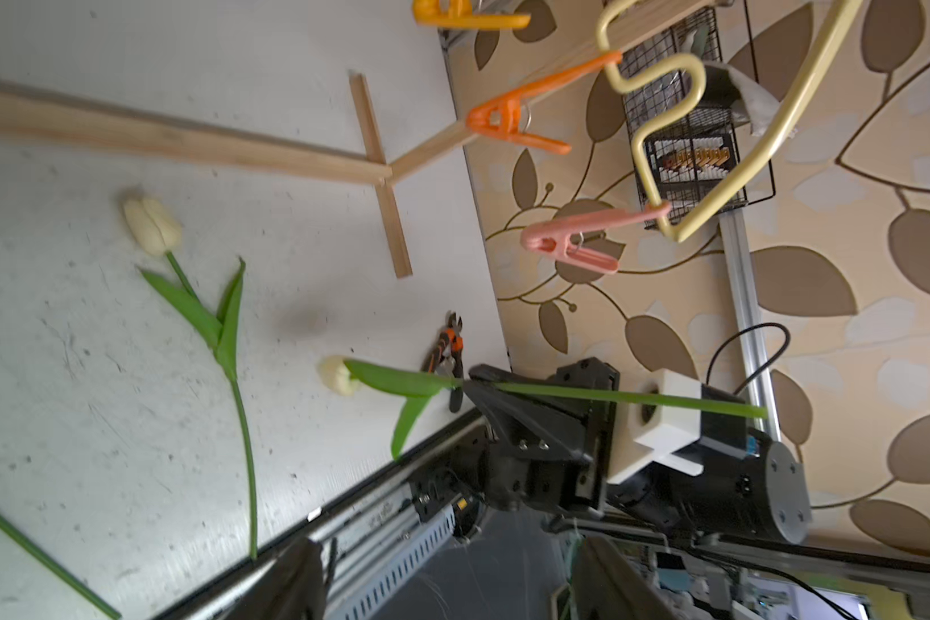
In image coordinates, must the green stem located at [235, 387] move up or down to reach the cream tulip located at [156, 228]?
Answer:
up
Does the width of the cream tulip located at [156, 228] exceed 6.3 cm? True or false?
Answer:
false
